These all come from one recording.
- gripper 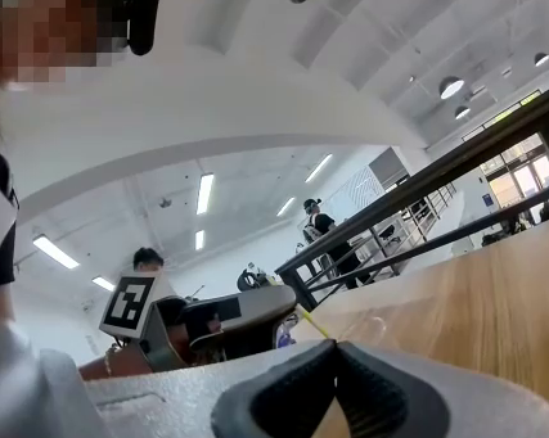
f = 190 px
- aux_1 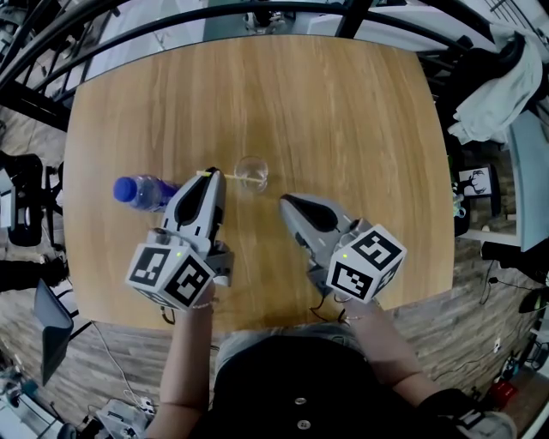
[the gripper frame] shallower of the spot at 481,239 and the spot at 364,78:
The spot at 364,78
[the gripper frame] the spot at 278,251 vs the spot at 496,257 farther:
The spot at 278,251
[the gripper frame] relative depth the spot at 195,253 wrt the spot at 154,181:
2.37 metres
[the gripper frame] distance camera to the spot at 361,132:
2.93 metres
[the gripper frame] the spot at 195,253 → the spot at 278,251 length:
2.56 metres
